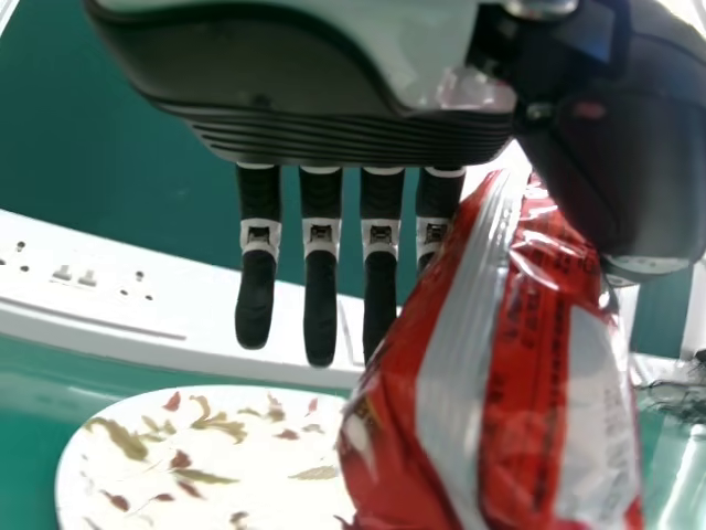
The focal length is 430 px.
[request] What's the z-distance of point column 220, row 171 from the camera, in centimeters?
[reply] Approx. 44.4 cm.
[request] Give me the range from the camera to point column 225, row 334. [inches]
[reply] Approx. 15.6 in.
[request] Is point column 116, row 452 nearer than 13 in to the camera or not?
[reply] Yes.
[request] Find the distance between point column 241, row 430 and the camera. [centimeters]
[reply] Approx. 25.6 cm.
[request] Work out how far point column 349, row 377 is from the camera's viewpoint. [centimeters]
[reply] Approx. 43.9 cm.
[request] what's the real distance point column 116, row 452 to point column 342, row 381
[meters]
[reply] Approx. 0.284 m.
